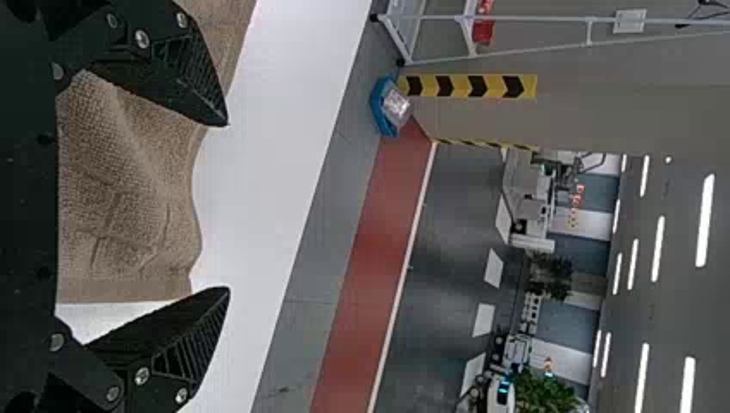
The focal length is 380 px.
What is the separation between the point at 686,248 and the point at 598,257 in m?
8.445

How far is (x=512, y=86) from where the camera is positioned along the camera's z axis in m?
1.972

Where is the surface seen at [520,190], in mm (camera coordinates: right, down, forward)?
(2649, -261, 6581)

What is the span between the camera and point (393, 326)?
2908 mm

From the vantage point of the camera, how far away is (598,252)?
13.376 m

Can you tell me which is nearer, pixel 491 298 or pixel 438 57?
pixel 438 57

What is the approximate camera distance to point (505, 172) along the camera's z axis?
645.4cm

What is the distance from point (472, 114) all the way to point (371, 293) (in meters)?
1.312

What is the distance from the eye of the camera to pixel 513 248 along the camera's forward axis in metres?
9.197

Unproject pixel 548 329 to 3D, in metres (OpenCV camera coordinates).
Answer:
(6.593, 4.628, 13.784)

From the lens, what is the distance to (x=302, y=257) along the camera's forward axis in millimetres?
1716

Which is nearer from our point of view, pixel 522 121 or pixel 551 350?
pixel 522 121

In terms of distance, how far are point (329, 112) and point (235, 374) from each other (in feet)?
0.864

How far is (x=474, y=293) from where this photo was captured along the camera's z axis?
5.632 meters

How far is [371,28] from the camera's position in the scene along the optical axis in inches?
77.14

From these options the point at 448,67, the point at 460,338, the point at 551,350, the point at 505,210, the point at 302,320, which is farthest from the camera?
the point at 551,350

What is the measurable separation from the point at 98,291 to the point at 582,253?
15648 mm

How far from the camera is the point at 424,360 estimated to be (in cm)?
380.2

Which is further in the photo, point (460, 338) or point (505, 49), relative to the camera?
point (460, 338)

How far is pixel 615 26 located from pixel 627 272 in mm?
9812

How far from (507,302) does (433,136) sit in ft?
25.058

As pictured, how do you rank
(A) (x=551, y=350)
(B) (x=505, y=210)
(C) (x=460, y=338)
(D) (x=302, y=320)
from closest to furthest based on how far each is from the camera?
(D) (x=302, y=320)
(C) (x=460, y=338)
(B) (x=505, y=210)
(A) (x=551, y=350)

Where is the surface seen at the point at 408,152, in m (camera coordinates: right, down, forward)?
(0.271, -0.373, 2.652)
